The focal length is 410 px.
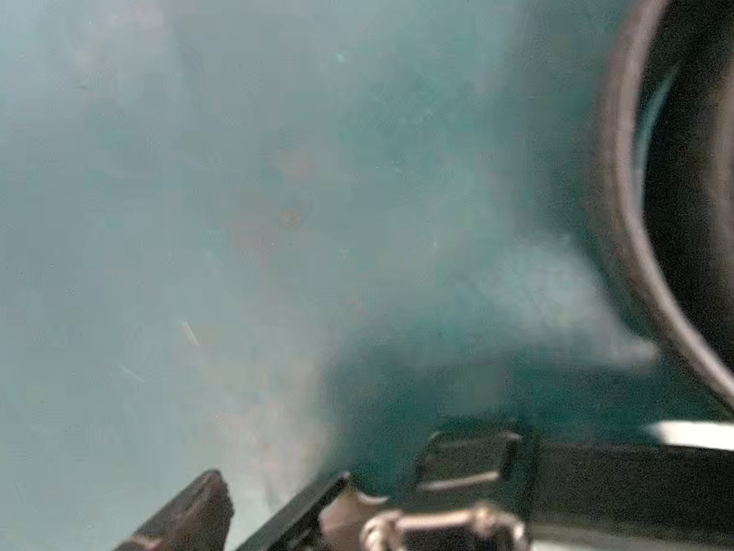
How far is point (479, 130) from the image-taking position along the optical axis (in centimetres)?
9.6

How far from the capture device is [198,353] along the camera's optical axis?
132mm

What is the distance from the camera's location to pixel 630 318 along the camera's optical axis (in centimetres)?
8.8

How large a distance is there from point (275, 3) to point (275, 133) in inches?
1.22

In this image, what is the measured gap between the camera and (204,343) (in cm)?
13.0

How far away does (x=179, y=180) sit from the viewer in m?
0.127

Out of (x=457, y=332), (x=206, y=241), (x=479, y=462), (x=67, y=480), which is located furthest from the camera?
(x=67, y=480)

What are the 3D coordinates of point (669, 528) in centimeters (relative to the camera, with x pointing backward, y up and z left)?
(-5.7, -3.7, -4.7)

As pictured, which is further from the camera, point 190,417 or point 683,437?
point 190,417

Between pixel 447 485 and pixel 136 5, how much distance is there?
14.3 centimetres

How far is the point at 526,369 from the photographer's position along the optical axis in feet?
0.322

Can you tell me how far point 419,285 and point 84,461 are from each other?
0.419 ft

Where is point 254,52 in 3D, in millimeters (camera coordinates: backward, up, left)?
(-115, 56, 29)

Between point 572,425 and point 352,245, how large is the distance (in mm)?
71

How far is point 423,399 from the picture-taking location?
10.8cm

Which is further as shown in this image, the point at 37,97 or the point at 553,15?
the point at 37,97

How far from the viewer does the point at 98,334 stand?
0.472 ft
